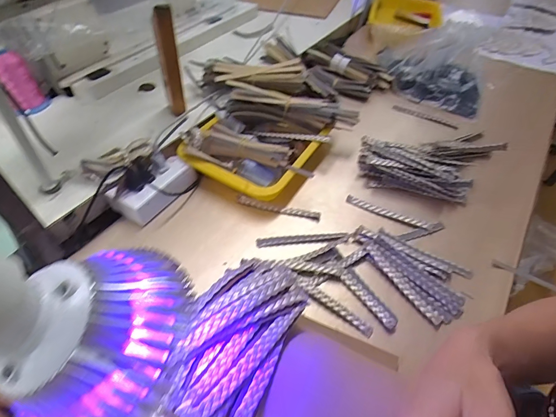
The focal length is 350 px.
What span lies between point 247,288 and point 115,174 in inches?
13.40

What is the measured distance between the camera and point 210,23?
88.0 cm

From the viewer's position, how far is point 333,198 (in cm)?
56.6

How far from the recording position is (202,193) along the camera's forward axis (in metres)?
0.56

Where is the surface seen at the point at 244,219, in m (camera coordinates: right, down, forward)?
(-0.052, 0.018, 0.542)

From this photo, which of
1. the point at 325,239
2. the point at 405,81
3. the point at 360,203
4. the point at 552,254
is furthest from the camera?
the point at 552,254

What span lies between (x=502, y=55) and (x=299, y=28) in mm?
567

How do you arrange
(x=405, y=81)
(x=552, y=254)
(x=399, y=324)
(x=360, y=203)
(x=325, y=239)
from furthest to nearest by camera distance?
(x=552, y=254), (x=405, y=81), (x=360, y=203), (x=325, y=239), (x=399, y=324)

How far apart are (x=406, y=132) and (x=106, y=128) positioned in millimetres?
603

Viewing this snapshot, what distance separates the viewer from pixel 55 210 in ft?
1.62

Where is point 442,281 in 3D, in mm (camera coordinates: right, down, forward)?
(221, 98, 466)

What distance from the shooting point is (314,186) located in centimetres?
57.6

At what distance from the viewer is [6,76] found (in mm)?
605

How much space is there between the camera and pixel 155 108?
66.6 centimetres

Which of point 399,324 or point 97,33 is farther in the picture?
point 97,33

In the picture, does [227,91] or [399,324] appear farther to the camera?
[227,91]

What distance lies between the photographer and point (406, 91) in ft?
2.58

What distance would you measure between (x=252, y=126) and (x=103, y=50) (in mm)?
351

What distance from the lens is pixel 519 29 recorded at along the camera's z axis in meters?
1.02

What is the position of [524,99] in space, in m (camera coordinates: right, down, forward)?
(0.594, -0.262, 0.835)

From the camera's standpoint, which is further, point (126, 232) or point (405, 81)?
point (405, 81)

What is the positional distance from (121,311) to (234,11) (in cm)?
93.2

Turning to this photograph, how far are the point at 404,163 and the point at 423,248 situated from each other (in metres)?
0.15
